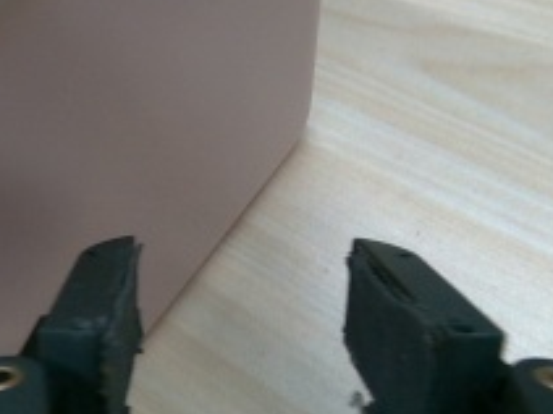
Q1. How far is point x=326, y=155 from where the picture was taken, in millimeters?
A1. 208 millimeters.

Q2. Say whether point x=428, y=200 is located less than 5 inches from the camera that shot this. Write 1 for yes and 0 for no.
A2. 0

